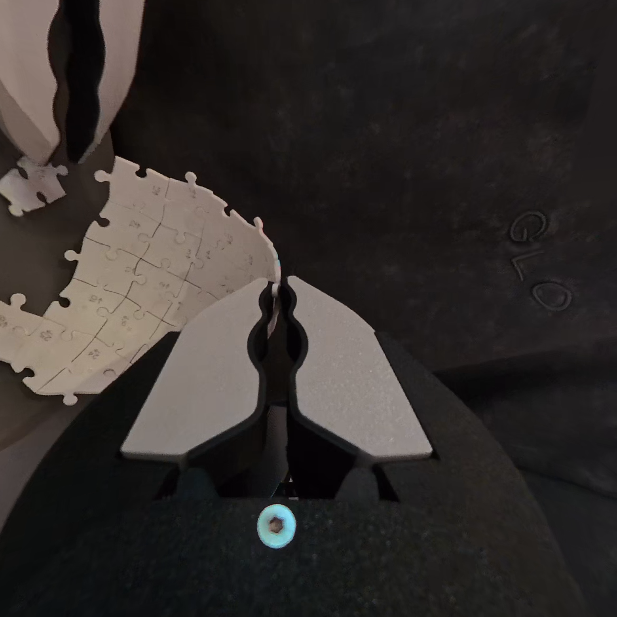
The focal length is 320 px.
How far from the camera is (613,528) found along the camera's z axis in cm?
22.4

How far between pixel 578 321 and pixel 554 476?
0.110 metres

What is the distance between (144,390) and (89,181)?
18.6 centimetres

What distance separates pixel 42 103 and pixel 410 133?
19.6cm

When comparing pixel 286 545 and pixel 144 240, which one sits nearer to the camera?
pixel 286 545

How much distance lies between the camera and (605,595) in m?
0.216

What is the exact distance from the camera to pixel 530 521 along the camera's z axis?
2.24 inches

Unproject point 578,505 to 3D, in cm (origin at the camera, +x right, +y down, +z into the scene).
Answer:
(17.9, 13.2, 23.3)

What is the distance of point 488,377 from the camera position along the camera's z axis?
0.254 m

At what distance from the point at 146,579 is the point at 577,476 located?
29.3cm

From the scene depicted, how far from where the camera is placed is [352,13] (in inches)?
7.50

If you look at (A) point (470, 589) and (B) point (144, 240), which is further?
(B) point (144, 240)

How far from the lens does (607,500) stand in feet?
0.758

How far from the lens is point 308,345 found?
90 mm

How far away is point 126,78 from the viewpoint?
0.485 ft

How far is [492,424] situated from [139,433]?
0.867 ft

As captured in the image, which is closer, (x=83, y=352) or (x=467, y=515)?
(x=467, y=515)

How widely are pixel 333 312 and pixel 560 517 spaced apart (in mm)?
250

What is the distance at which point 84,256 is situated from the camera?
0.162 metres

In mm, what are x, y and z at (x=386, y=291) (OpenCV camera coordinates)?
(57, -13, 247)

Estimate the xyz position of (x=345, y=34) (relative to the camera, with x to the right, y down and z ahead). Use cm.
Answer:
(2.1, -16.6, 19.4)
